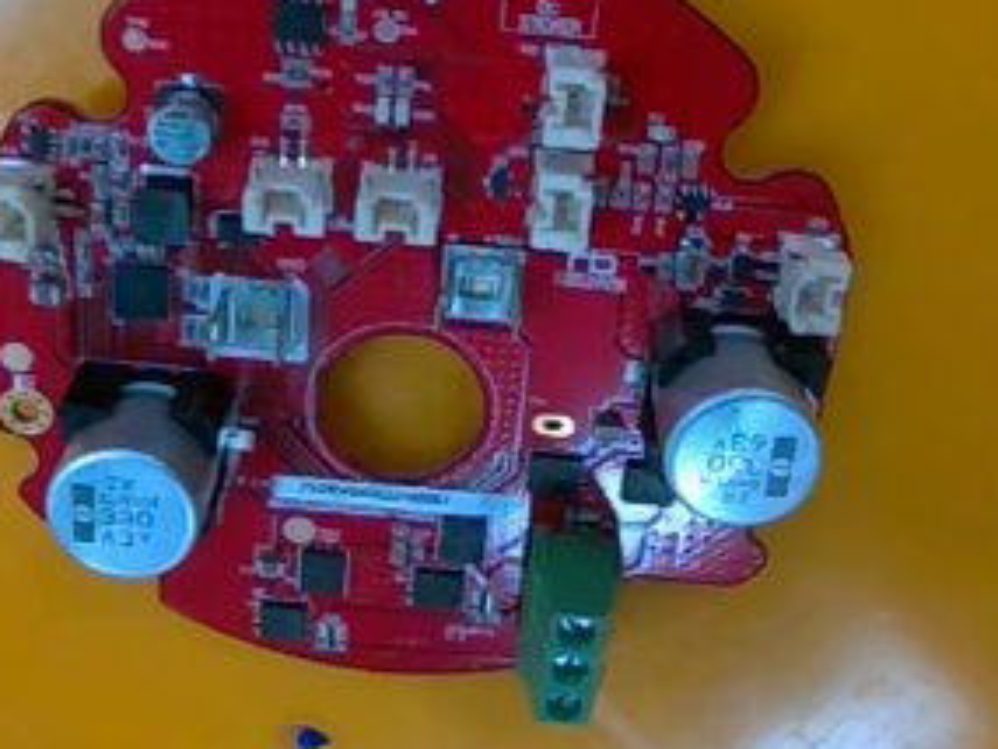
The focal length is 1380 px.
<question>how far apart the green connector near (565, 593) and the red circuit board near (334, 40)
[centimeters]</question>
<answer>6.4 cm.</answer>
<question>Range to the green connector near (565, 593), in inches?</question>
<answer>5.8 in.</answer>
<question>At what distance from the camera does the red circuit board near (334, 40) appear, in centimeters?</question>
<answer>13.6 cm.</answer>
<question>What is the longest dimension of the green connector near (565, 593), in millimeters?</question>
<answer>21 mm.</answer>
